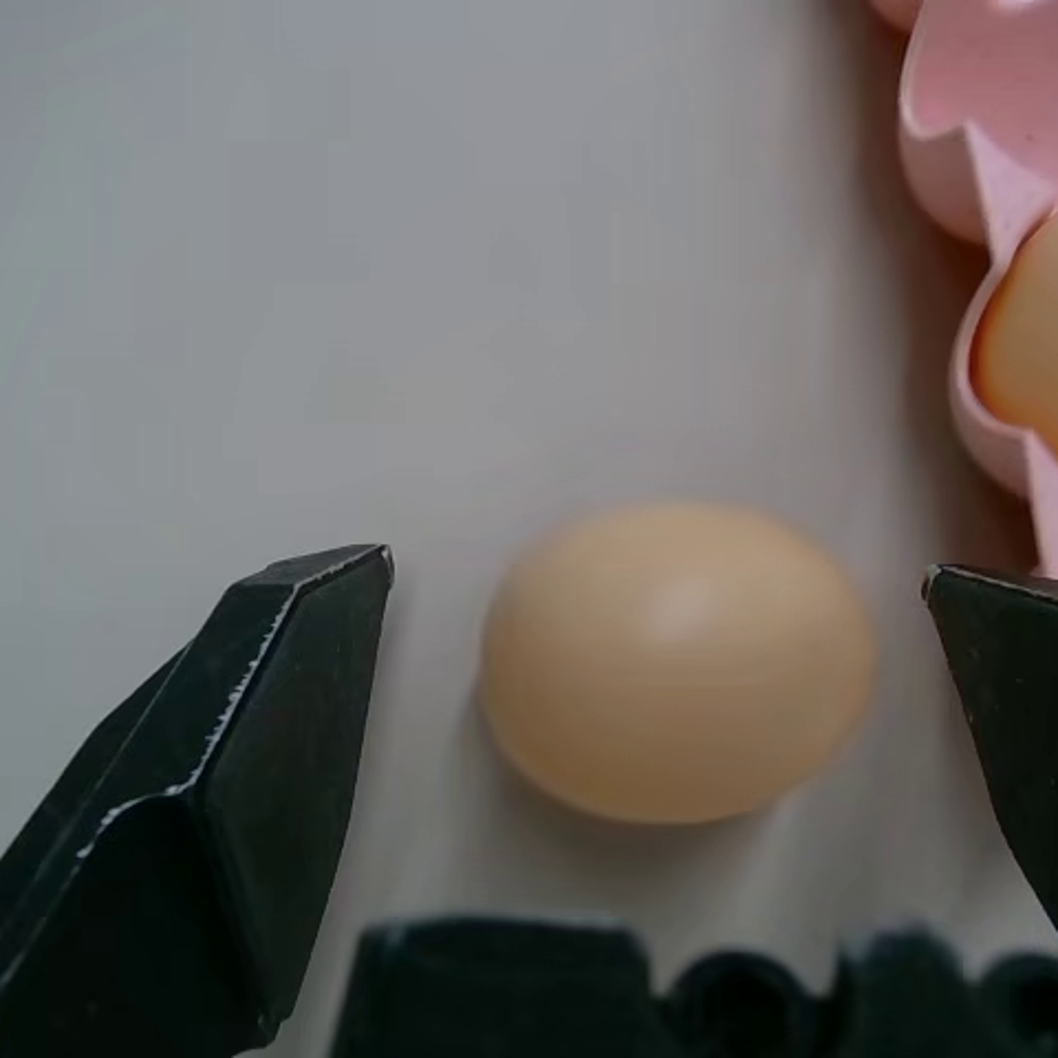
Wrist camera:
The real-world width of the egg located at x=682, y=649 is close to 0.05 m.
